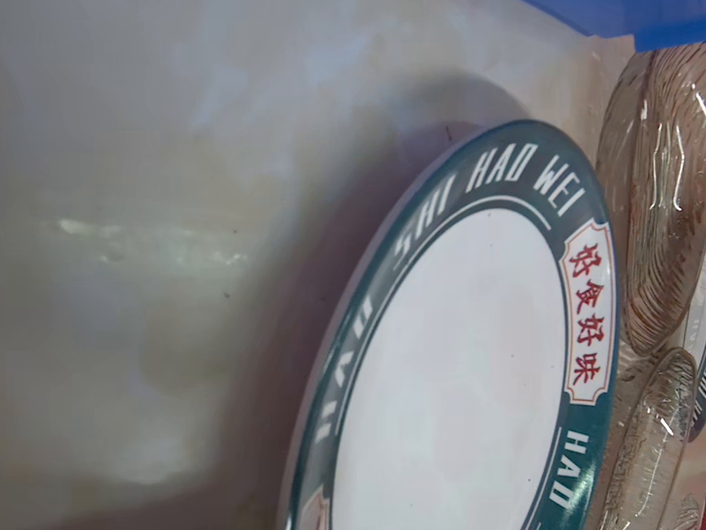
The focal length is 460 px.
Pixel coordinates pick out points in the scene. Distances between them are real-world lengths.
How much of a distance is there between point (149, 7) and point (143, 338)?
2.00 inches

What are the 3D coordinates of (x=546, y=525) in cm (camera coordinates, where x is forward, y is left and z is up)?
(19.4, -7.9, -10.1)

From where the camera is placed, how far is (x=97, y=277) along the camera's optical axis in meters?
0.071

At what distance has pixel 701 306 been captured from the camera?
16.02 inches

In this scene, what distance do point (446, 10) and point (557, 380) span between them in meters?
0.140

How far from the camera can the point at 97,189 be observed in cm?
7.0

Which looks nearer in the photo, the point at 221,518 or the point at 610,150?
the point at 221,518

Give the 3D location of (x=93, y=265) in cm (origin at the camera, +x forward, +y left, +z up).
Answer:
(7.1, 4.2, 0.0)

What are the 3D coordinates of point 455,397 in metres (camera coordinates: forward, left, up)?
(0.143, -0.030, -0.038)

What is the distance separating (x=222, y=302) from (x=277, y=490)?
0.046 meters

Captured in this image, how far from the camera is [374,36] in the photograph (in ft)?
0.353

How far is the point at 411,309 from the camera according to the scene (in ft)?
0.393

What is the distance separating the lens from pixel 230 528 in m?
0.095

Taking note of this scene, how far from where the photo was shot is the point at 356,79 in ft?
0.344

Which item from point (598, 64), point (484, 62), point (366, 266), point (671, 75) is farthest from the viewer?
point (671, 75)

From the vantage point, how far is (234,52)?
83 mm

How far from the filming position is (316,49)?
0.096 metres

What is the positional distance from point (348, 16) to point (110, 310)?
0.244ft

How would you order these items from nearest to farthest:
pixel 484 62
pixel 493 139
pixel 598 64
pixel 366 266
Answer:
pixel 366 266, pixel 493 139, pixel 484 62, pixel 598 64

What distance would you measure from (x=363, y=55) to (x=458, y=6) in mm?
41

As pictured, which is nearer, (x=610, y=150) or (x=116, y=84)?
(x=116, y=84)

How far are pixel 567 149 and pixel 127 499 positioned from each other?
0.476ft

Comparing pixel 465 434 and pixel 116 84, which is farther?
pixel 465 434
